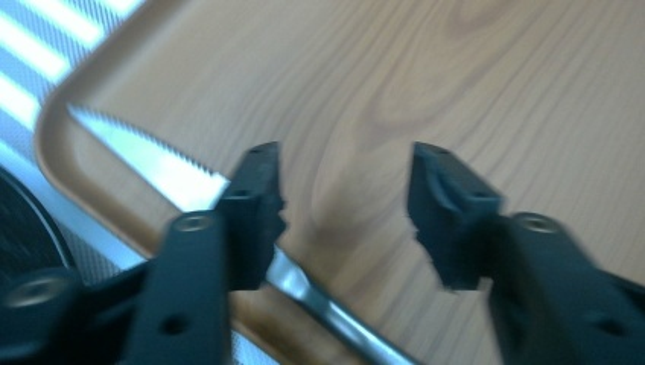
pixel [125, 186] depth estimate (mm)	137
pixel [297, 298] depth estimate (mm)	130
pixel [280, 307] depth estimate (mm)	129
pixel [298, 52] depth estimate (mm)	157
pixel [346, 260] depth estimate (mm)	134
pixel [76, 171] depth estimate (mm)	136
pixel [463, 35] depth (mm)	163
